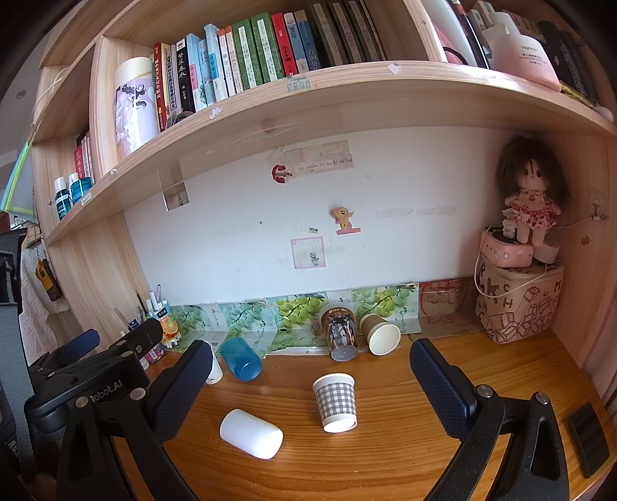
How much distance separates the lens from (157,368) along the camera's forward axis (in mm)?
545

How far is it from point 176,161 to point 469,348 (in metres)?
0.62

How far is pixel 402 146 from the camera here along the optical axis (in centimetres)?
39.5

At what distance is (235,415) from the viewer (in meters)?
0.33

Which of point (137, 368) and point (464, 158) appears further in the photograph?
point (464, 158)

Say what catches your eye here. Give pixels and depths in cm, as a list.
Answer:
- tumbler [241, 358]: 47.0 cm
- checked cup [336, 403]: 32.6 cm
- fallen cup [252, 434]: 29.7 cm
- worktop [386, 459]: 26.1 cm

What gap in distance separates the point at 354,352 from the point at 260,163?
438 millimetres

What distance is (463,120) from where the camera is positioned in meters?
0.28

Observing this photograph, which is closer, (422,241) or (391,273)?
(422,241)

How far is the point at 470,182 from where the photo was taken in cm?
39.5

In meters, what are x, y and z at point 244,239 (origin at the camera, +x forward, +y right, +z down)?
(0.537, -0.157, -0.077)

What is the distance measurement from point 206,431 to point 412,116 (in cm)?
64.6

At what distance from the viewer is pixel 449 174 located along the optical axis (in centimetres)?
39.8

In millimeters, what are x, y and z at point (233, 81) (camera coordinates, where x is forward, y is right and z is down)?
(254, -117, -284)

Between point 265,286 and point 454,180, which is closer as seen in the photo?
point 454,180

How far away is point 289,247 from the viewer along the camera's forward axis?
0.53m

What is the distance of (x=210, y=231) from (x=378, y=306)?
1.463 ft

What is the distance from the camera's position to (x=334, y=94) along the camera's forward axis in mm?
158
